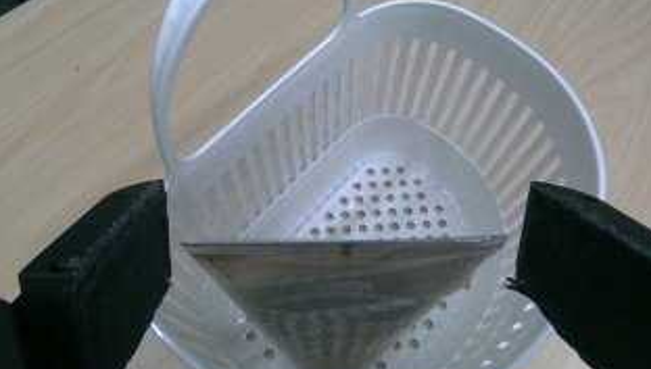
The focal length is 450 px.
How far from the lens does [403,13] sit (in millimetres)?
184

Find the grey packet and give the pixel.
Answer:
[336,286]

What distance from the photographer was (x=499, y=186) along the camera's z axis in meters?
0.21

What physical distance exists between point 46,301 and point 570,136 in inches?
6.40

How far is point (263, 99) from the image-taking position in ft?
0.52

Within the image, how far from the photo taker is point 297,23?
12.46 inches

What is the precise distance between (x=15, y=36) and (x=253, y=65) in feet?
0.57

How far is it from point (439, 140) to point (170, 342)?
0.550 feet

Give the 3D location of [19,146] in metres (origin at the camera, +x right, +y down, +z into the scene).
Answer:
(-0.186, -0.023, 0.266)

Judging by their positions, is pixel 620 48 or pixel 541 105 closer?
pixel 541 105

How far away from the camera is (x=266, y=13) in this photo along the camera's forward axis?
1.053 feet

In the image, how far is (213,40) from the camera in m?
0.31

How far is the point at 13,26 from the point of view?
0.31 metres

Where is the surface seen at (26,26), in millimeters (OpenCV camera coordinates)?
(-216, -114, 312)

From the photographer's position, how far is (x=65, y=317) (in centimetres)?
6.3

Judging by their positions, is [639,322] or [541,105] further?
[541,105]

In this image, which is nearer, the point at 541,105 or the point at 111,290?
the point at 111,290
